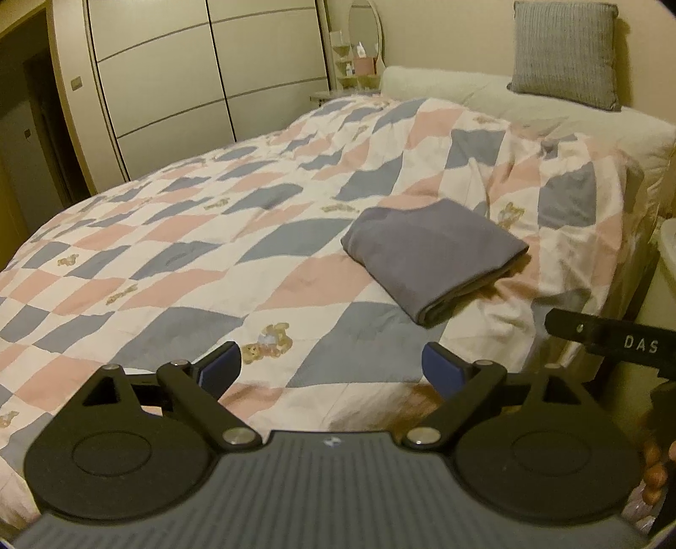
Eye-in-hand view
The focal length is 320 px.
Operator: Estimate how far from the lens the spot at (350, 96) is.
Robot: Roughly 1.299 m.
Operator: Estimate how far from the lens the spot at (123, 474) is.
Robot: Roughly 0.040 m.
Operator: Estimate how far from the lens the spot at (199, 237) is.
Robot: Roughly 0.661 m.
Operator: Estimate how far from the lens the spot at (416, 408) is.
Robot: Roughly 0.294 m.
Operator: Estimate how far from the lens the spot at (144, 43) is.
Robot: Roughly 1.444 m.
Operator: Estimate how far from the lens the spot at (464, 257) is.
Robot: Roughly 0.396 m.
